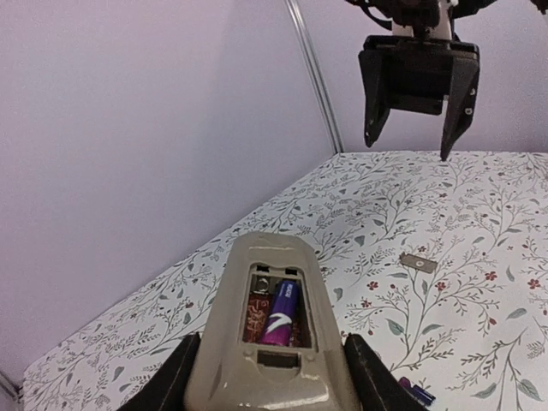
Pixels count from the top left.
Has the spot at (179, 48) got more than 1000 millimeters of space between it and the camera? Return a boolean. False
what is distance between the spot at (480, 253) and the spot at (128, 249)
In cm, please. 65.4 centimeters or so.
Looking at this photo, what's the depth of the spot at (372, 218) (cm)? 53.8 centimeters.
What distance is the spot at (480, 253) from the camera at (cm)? Somewhere near 34.6 centimeters.
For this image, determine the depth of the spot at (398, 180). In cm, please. Looks like 64.9 centimeters.
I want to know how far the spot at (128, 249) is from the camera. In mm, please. Its depth is about 571 millimeters.
